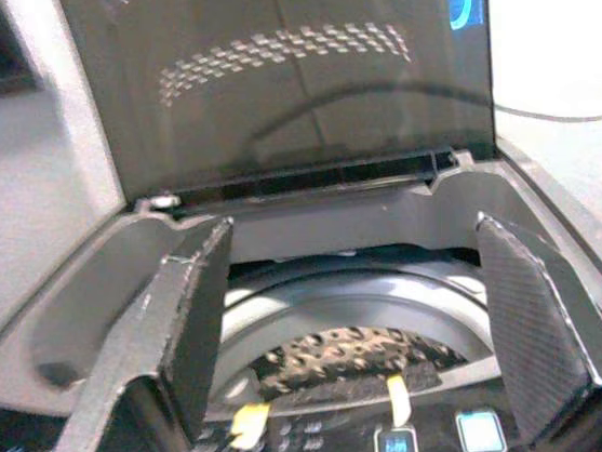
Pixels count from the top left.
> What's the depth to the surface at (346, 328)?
roughly 59.7 cm
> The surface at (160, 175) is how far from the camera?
roughly 52.3 cm
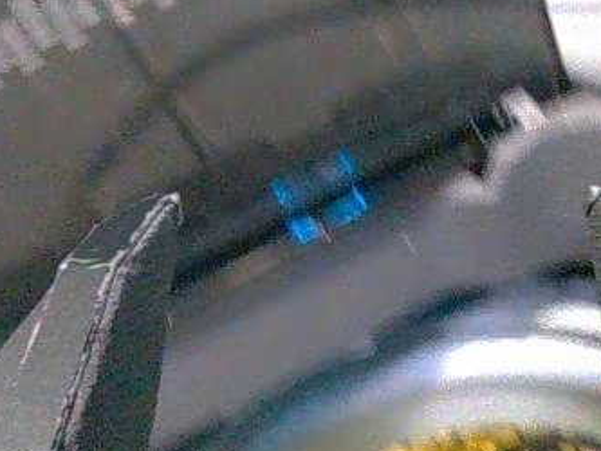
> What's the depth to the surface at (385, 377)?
roughly 49.5 cm
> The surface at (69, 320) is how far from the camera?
roughly 7.7 cm
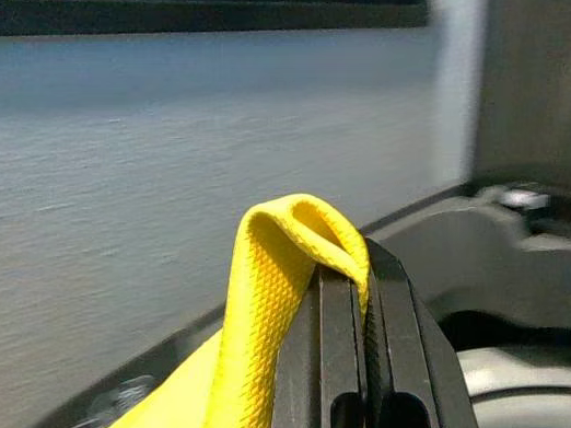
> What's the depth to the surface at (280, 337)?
roughly 8.4 cm
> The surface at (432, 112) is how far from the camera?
roughly 56.9 cm
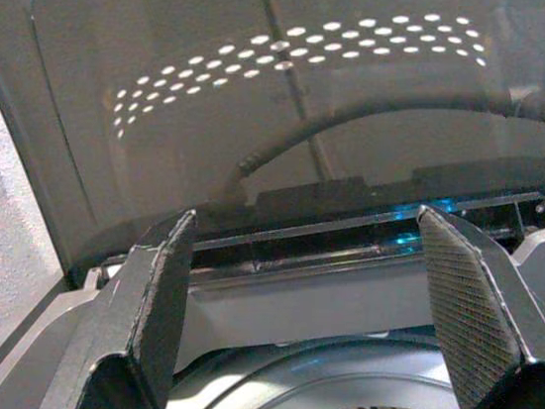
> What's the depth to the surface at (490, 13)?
roughly 26.5 cm
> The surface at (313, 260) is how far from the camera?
roughly 32.1 cm
